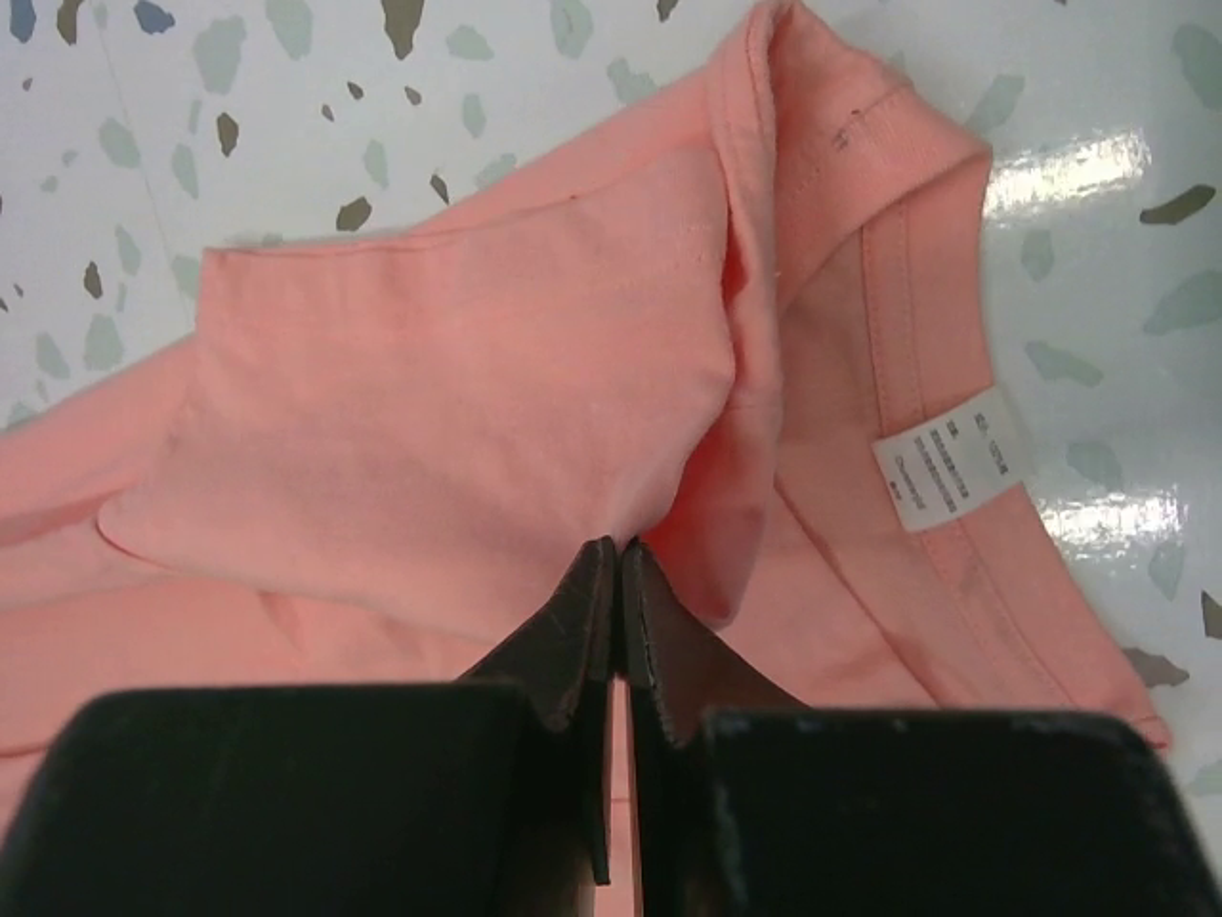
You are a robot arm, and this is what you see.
Query: Would cropping away the right half of this picture keep the white tag at 965,457 in view?
Result: no
Query: If the image were rotated by four quarter turns, would the white tag at 965,457 sit on the left or right?
Result: right
